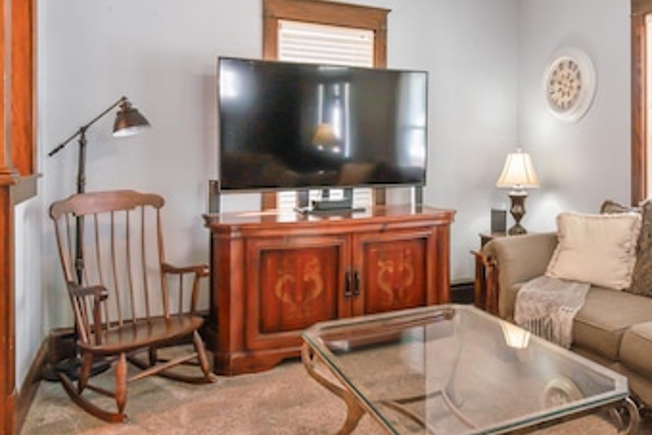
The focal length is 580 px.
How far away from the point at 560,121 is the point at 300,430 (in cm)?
284

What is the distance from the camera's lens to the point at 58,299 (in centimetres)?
360

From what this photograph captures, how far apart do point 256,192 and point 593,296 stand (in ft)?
6.55

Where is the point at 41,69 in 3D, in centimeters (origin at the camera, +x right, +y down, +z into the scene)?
(-151, -81, 341)

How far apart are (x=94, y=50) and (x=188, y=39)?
1.71ft

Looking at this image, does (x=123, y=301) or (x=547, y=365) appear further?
(x=123, y=301)

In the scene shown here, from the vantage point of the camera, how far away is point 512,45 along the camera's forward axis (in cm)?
444

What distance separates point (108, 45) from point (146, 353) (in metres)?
1.80

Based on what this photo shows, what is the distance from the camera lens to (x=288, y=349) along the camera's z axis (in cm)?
331

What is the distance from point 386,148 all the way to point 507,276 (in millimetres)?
1231

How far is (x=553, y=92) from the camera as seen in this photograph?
4084 mm

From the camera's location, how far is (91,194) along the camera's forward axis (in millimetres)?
3219

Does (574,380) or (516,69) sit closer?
(574,380)

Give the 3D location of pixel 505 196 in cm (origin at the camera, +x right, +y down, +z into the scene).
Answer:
(145, -17, 447)

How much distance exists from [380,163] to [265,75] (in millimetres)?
920

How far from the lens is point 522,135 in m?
4.44

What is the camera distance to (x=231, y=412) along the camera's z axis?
2777mm

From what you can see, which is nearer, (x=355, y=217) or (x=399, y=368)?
(x=399, y=368)

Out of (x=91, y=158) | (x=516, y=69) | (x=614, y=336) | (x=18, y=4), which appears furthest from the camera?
(x=516, y=69)

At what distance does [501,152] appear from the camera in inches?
176

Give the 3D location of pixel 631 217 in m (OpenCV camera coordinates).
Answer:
(1.67, 0.00, 2.92)

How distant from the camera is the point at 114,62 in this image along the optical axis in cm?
358

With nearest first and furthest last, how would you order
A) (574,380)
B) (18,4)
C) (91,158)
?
(574,380) < (18,4) < (91,158)
